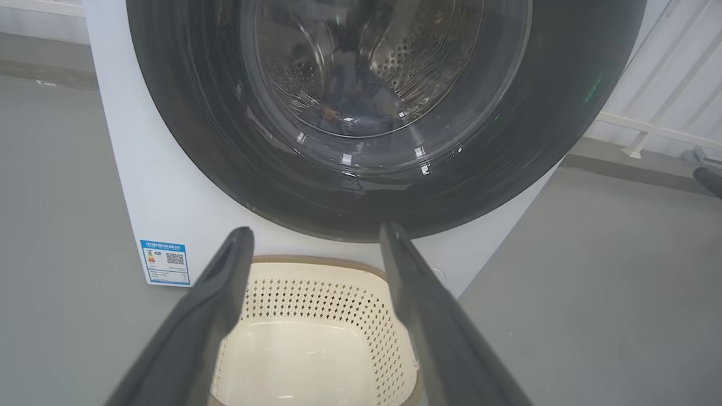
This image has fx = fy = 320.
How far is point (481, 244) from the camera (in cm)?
53.2
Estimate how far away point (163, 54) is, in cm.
29.0
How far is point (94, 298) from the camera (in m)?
0.51
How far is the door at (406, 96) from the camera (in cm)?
31.6
